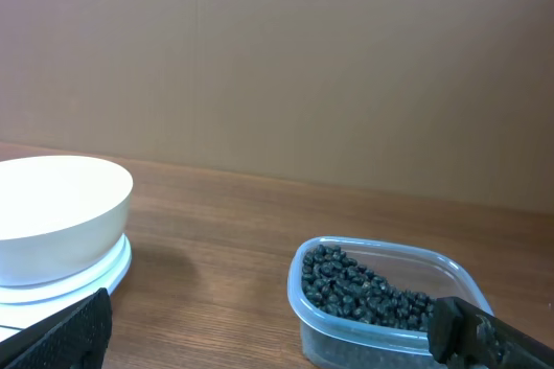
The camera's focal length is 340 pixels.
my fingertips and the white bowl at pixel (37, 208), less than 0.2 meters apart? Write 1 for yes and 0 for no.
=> 0
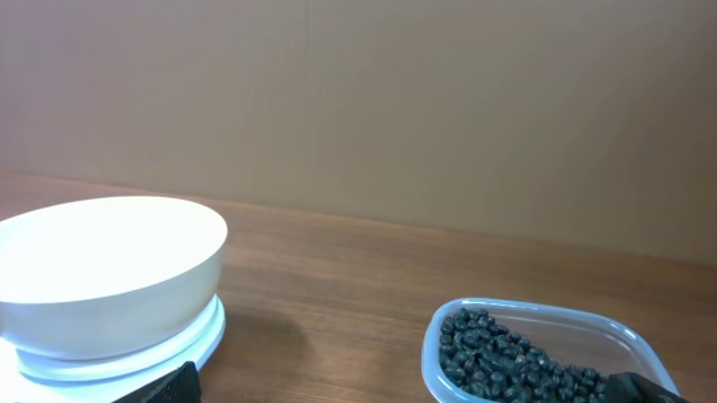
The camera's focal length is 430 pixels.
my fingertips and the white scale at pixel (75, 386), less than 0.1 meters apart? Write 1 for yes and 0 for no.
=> 0
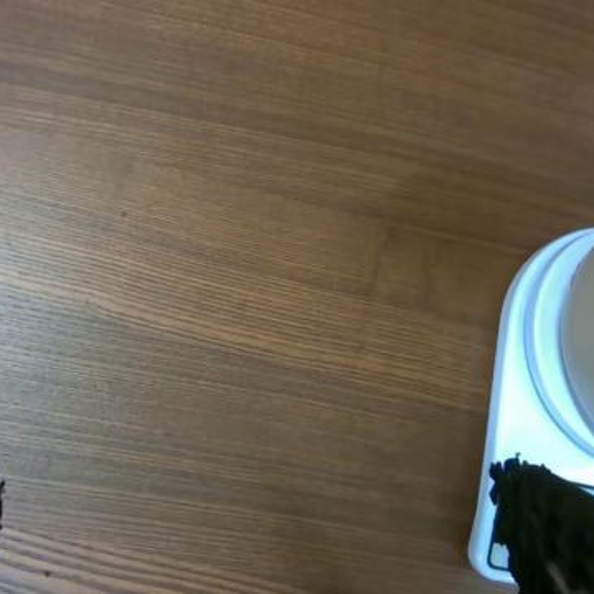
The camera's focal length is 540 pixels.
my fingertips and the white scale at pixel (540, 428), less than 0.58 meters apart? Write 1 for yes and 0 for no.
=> 1
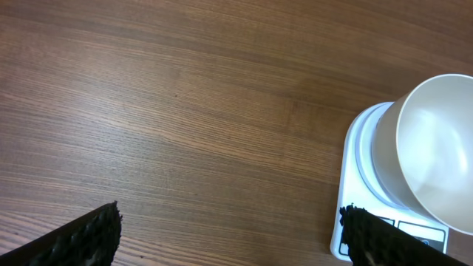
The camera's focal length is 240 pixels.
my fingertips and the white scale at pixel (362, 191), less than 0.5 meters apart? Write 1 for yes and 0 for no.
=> 1
